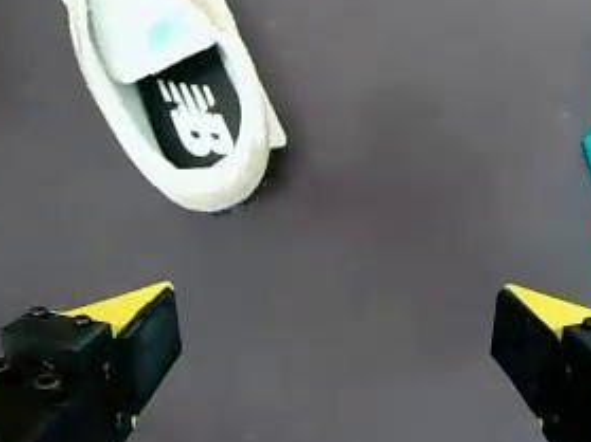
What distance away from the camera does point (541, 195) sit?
359mm

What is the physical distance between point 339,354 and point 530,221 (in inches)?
8.06

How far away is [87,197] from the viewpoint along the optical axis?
0.31m

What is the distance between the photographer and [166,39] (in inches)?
8.30

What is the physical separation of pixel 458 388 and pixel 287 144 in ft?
0.94

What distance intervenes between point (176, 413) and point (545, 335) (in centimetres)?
35.5

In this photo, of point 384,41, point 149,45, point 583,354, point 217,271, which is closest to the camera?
point 583,354

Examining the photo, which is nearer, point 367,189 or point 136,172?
point 136,172

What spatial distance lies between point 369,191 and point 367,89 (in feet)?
0.25

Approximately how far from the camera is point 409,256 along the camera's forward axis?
35.4 cm

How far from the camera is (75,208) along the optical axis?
31.1 centimetres

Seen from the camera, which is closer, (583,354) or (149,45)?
(583,354)

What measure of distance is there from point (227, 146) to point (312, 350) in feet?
0.61

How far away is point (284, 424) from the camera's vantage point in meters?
0.38

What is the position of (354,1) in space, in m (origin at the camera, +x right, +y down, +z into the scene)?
(0.043, -0.162, 0.298)

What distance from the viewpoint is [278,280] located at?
34.4cm

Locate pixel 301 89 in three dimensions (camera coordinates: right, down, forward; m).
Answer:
(0.004, -0.094, 0.310)

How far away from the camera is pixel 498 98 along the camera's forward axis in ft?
1.09

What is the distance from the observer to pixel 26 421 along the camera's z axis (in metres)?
0.06

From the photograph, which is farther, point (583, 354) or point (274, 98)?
point (274, 98)

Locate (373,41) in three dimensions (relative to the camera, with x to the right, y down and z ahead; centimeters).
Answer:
(5.8, -13.3, 30.8)

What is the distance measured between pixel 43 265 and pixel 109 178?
0.314 ft

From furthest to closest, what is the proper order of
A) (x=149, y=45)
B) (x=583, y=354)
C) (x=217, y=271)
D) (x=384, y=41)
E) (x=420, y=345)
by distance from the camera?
(x=420, y=345), (x=217, y=271), (x=384, y=41), (x=149, y=45), (x=583, y=354)
